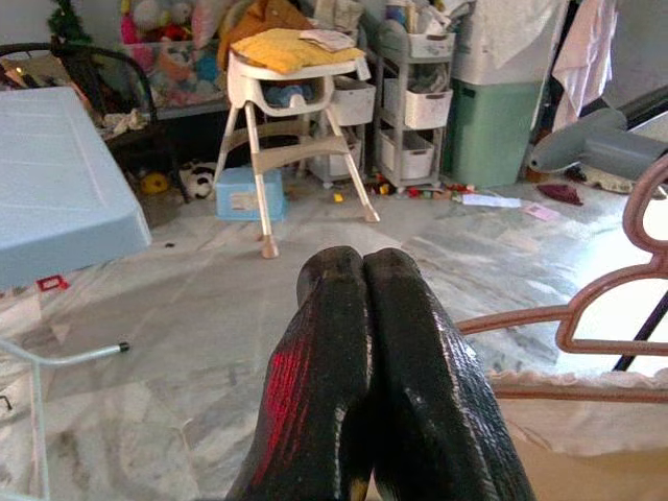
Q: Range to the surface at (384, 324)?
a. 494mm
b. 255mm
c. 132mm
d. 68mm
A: d
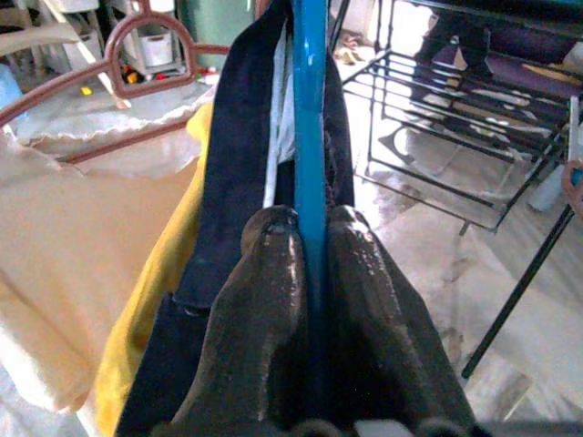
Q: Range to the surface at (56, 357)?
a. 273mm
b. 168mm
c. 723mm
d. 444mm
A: a
